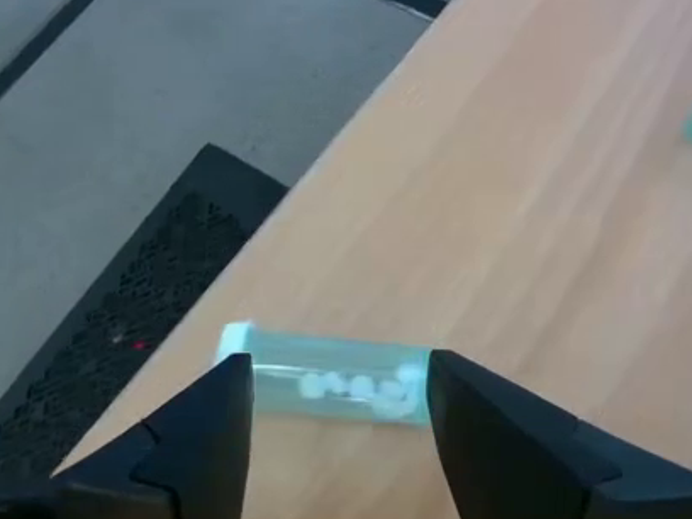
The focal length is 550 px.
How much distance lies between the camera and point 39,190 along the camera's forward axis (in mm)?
1335

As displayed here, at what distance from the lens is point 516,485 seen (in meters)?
0.073

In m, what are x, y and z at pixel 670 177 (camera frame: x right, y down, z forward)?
(0.105, -0.027, 0.192)

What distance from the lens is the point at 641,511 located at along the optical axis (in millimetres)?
52

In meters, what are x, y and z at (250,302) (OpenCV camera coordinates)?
(-0.032, 0.014, 0.181)

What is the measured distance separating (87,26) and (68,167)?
465 millimetres

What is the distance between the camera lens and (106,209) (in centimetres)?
130.2

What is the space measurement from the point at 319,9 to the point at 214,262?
42.59 inches

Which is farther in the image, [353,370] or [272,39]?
[272,39]

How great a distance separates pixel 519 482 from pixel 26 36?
1.874 meters

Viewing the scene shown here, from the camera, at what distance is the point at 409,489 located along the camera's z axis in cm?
15.6

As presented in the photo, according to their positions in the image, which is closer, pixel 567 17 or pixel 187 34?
pixel 567 17

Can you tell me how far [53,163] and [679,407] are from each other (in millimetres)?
1502

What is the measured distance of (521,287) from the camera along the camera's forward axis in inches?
7.08

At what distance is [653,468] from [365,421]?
0.348 ft

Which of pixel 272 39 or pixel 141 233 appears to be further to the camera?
pixel 272 39

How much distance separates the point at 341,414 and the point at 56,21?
1.784 meters

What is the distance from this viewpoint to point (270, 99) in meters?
1.391

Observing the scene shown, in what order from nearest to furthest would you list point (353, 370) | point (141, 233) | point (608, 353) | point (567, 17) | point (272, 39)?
1. point (353, 370)
2. point (608, 353)
3. point (567, 17)
4. point (141, 233)
5. point (272, 39)

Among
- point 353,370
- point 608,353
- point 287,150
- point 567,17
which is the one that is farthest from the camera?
point 287,150

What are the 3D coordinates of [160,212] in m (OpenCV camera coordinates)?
(-0.234, -0.059, 0.673)

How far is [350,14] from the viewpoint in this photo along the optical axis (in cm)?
147.4

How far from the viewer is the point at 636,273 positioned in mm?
180
